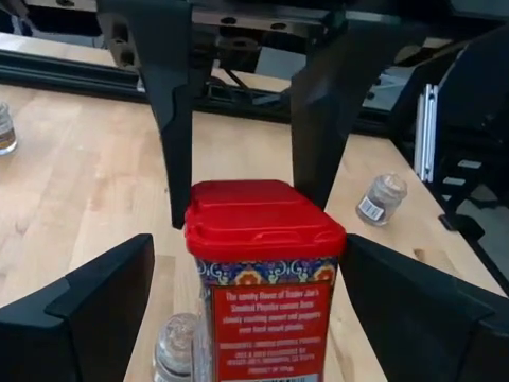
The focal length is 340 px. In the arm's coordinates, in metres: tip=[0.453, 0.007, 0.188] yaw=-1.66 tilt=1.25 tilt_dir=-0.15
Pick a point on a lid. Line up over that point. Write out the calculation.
Lid: at (255, 222)
Spot straight below the gripper: (245, 254)
Error right in the picture ≈ 0.000 m
Error up in the picture ≈ 0.000 m
Picture right, in the arm's axes = (cos(yaw), sin(yaw)) = (cos(-1.66), sin(-1.66)) = (-0.089, -0.996)
Picture up, in the arm's axes = (-sin(yaw), cos(yaw)) = (0.996, -0.089)
Move = error right × picture right + error up × picture up = 0.000 × (-0.089, -0.996) + 0.000 × (0.996, -0.089) = (0.000, 0.000) m
New position = tip + move = (0.453, 0.007) + (0.000, 0.000) = (0.453, 0.007) m
Distance to move = √(0.000² + 0.000²) = 0.000 m
Lined up to begin with (within 0.02 m)? 0.000 < 0.02, so yes
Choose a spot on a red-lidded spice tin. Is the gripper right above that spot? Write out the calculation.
Red-lidded spice tin: at (266, 243)
Spot straight below the gripper: (245, 254)
Error right in the picture ≈ 0.002 m
Error up in the picture ≈ -0.010 m, after correcting for the viewing angle (in raw pixels, the point is above the landing spot)
Picture right, in the arm's axes = (cos(yaw), sin(yaw)) = (cos(-1.66), sin(-1.66)) = (-0.089, -0.996)
Picture up, in the arm's axes = (-sin(yaw), cos(yaw)) = (0.996, -0.089)
Move = error right × picture right + error up × picture up = 0.002 × (-0.089, -0.996) + (-0.010) × (0.996, -0.089) = (-0.010, -0.001) m
New position = tip + move = (0.453, 0.007) + (-0.010, -0.001) = (0.443, 0.006) m
Distance to move = √((-0.010)² + (-0.001)²) = 0.010 m
Lined up (within 0.02 m)? 0.010 < 0.02, so yes
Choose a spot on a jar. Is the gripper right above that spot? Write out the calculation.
Jar: at (384, 196)
Spot straight below the gripper: (245, 254)
Error right in the picture ≈ 0.218 m
Error up in the picture ≈ 0.239 m
Picture right, in the arm's axes = (cos(yaw), sin(yaw)) = (cos(-1.66), sin(-1.66)) = (-0.089, -0.996)
Picture up, in the arm's axes = (-sin(yaw), cos(yaw)) = (0.996, -0.089)
Move = error right × picture right + error up × picture up = 0.218 × (-0.089, -0.996) + 0.239 × (0.996, -0.089) = (0.219, -0.238) m
New position = tip + move = (0.453, 0.007) + (0.219, -0.238) = (0.672, -0.231) m
Distance to move = √(0.219² + (-0.238)²) = 0.323 m
Lined up (within 0.02 m)? 0.323 ≥ 0.02, so no
